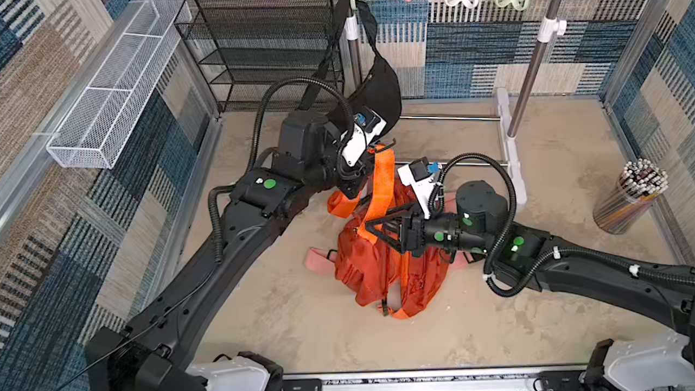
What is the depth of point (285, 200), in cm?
52.6
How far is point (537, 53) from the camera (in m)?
0.86
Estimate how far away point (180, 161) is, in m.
1.08
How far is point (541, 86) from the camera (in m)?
1.24
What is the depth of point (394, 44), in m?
1.12
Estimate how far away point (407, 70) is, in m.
1.19
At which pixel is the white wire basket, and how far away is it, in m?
(148, 31), 0.907 m
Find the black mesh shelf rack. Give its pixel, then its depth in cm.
(237, 42), 110.5 cm
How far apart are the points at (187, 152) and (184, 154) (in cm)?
1.4
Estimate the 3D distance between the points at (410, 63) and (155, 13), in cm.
63.6
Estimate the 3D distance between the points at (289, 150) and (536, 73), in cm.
58.5
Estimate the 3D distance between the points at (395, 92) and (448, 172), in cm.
33.3
